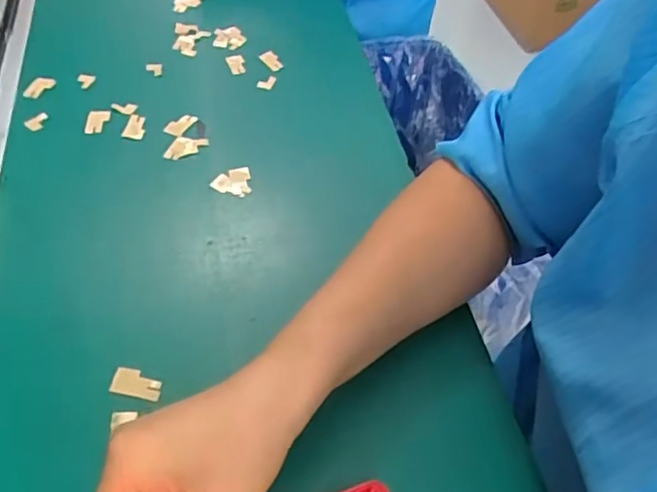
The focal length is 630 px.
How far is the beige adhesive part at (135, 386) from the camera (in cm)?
35.1
